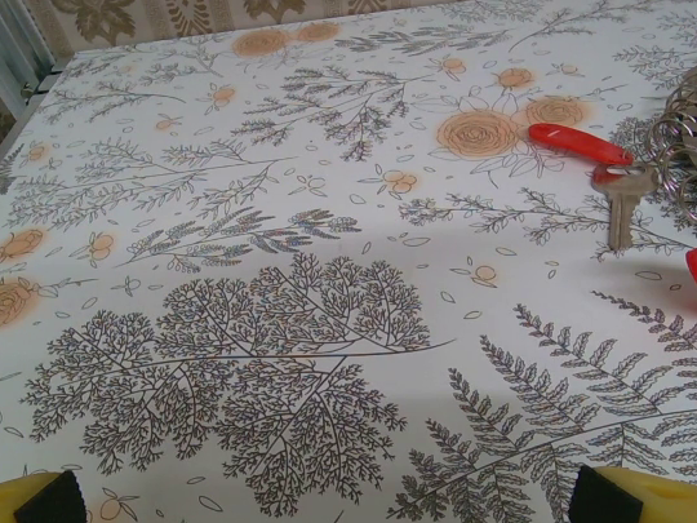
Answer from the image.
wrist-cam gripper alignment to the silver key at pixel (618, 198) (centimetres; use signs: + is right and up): [12.6, 2.2]
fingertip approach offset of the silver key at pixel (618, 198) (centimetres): 14.3
